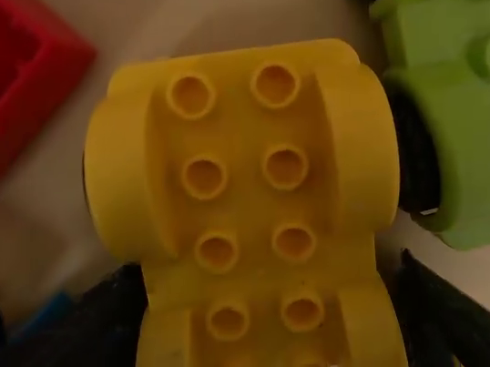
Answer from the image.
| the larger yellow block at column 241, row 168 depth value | 3 inches |
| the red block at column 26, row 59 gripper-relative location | 2 inches to the left; 2 inches up; 0 inches forward |
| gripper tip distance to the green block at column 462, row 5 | 3 inches |
